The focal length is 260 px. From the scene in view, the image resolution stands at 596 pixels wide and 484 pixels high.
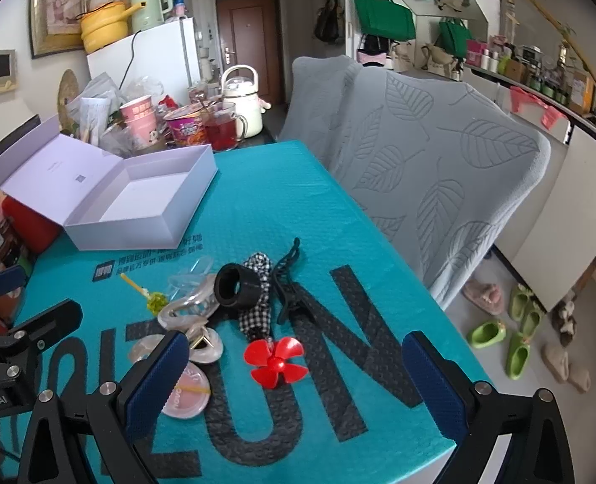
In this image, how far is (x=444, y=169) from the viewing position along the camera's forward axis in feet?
1.214

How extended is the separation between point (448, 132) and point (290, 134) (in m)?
0.684

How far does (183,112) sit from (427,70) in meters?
2.150

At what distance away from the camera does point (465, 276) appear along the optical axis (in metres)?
0.355

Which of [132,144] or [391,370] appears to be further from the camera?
[132,144]

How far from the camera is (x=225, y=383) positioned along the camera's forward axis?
19.9 centimetres

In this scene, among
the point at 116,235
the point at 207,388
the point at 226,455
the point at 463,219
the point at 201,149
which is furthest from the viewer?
the point at 201,149

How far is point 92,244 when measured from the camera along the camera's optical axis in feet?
1.076

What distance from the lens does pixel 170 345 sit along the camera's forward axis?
89 mm

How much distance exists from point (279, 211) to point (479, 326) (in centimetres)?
112.7

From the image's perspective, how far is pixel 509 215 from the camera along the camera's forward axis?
280 mm

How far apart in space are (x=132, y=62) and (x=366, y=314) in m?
1.246

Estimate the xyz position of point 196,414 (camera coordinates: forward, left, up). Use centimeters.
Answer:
(17.1, 8.6, -14.4)

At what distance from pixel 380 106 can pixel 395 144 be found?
95 mm

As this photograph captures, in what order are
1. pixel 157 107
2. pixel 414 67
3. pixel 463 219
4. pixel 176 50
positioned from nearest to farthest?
pixel 463 219 < pixel 157 107 < pixel 176 50 < pixel 414 67

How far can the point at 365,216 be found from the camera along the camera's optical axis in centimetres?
34.6

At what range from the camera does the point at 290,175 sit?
444 millimetres

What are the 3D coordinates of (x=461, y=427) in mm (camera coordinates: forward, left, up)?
(50, -49, -54)

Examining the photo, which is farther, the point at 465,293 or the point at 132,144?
the point at 465,293

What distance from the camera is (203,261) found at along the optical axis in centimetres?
27.9

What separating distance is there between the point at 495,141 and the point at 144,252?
1.789ft

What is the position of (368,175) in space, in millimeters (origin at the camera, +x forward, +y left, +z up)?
(514, -147, 139)
